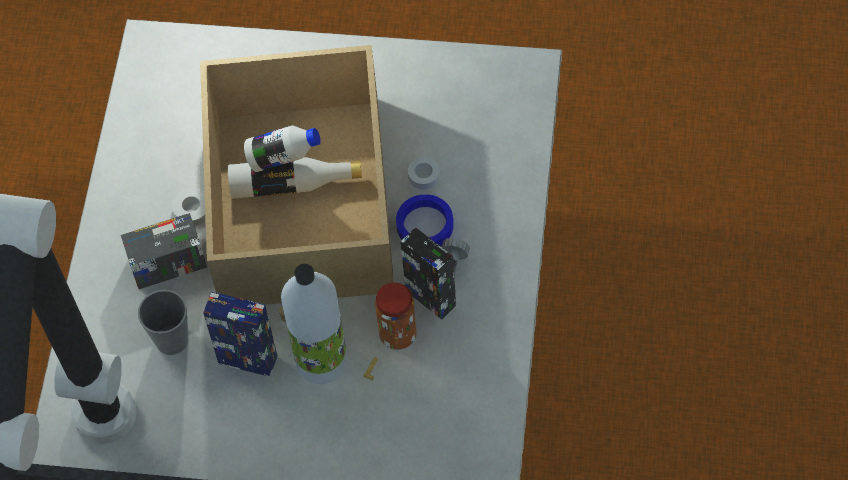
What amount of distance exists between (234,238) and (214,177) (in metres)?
0.125

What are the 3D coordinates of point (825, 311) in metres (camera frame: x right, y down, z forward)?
(0.837, 0.149, 4.144)

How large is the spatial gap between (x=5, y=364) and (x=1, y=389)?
35 mm

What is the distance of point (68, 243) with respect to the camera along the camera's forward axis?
4.302m

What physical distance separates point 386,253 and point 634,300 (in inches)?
40.33

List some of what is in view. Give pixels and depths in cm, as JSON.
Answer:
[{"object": "bottle", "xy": [279, 147], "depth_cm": 340.4}]

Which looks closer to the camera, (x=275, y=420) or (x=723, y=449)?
(x=275, y=420)

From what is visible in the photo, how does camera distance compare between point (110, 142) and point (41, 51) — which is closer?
point (110, 142)

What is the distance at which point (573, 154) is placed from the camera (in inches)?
171.65

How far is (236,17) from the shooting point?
4581mm

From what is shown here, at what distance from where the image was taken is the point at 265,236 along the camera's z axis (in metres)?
3.472

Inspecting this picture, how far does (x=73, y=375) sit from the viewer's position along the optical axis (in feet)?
10.212

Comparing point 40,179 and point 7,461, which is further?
point 40,179

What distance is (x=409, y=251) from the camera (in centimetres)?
326.2

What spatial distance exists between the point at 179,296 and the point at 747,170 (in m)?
1.525

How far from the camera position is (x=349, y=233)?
346.8 centimetres

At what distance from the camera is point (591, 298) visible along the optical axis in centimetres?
418.2

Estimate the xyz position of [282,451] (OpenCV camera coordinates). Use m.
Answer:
(-0.233, 0.348, 3.272)
